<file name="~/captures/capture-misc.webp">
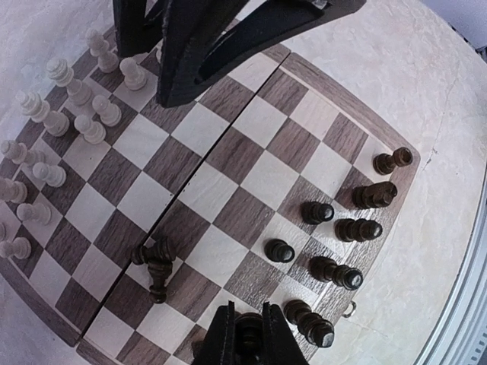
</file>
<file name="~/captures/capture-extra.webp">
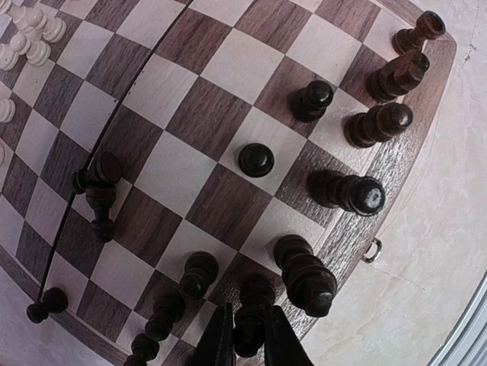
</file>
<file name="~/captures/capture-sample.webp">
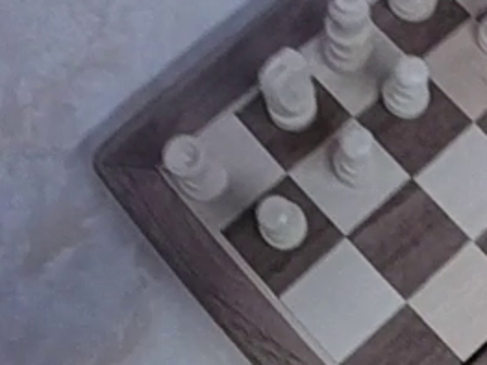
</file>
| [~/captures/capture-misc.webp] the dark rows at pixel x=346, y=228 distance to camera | 0.17 m |
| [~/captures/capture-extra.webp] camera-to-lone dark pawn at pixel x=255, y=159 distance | 0.11 m |
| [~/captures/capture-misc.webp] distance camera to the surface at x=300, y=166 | 0.18 m |
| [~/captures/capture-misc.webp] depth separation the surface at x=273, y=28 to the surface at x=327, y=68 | 0.16 m |
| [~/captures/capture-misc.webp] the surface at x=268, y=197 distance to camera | 0.18 m |
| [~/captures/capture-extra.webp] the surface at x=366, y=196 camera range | 0.07 m |
